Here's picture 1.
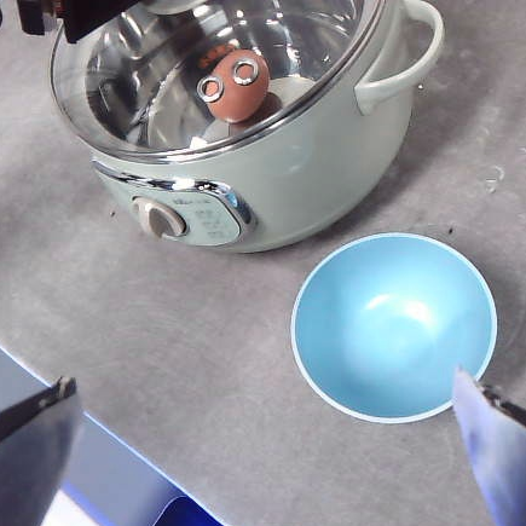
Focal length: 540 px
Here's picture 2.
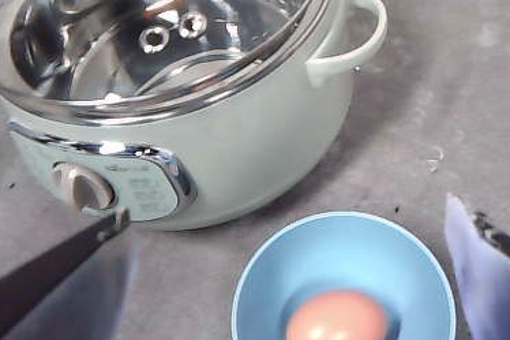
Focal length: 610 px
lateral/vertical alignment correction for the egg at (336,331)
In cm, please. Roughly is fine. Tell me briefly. Move 2 centimetres to the right and 17 centimetres down.
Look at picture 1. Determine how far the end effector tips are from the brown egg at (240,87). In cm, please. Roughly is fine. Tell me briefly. Estimated at 32 centimetres.
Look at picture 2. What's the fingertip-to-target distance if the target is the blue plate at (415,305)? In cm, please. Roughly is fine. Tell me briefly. approx 26 centimetres
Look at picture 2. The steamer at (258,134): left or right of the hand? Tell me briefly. Left, as far as I can tell.
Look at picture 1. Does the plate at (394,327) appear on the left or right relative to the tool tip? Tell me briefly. It's right for the plate at (394,327).
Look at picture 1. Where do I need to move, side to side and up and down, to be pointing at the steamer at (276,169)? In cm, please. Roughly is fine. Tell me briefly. Jog 0 centimetres to the right and 2 centimetres up.
